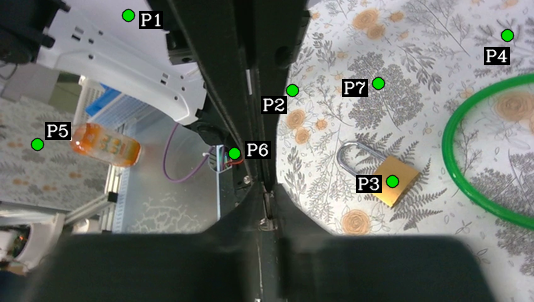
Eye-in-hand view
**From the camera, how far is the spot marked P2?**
about 0.529 metres

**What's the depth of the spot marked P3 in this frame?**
about 0.350 metres

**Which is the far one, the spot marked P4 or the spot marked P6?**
the spot marked P6

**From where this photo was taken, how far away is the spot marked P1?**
about 0.603 metres

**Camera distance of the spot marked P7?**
about 0.431 metres

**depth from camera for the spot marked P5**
about 1.795 metres

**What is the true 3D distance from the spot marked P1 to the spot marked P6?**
about 0.401 metres

